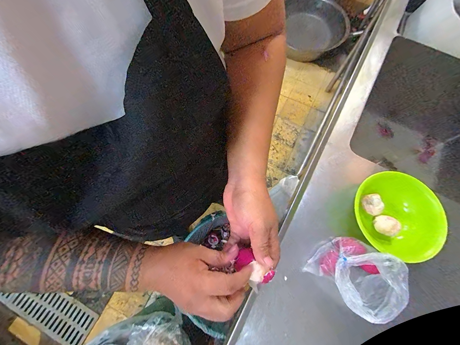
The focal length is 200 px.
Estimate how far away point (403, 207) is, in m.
0.420
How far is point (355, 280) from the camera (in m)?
0.380
